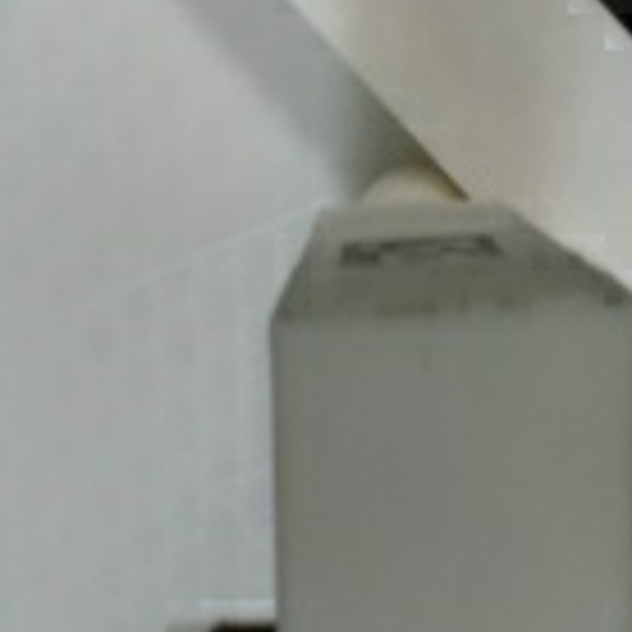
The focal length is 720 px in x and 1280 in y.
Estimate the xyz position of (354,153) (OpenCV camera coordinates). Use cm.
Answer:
(0.8, -1.9, 14.8)

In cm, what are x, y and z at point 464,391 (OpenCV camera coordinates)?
(1.2, 0.4, 6.0)

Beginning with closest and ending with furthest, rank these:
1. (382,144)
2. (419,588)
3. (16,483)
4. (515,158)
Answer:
(419,588)
(515,158)
(382,144)
(16,483)

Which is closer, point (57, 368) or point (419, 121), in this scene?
point (419, 121)

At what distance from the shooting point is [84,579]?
0.559 feet

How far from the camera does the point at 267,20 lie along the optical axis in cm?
14.8

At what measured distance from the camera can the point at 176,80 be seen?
0.153 metres

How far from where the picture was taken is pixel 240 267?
0.510ft

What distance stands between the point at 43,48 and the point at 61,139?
0.43 inches

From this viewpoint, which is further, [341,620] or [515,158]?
[515,158]

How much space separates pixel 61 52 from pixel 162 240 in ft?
0.097

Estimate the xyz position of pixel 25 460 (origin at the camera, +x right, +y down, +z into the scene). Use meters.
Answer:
(-0.064, 0.018, 0.169)

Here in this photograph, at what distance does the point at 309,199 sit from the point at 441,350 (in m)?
0.093

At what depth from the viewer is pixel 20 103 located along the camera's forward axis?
0.521 feet

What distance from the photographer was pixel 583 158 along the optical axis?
117mm

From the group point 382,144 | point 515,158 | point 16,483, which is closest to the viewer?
point 515,158

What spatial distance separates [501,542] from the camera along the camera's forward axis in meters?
0.060

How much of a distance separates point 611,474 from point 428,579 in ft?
0.054

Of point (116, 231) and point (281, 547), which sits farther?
point (116, 231)

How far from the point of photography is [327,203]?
15.0cm

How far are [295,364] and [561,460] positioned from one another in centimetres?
2.3

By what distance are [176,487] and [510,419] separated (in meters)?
0.116

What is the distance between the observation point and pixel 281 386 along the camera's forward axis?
0.061m
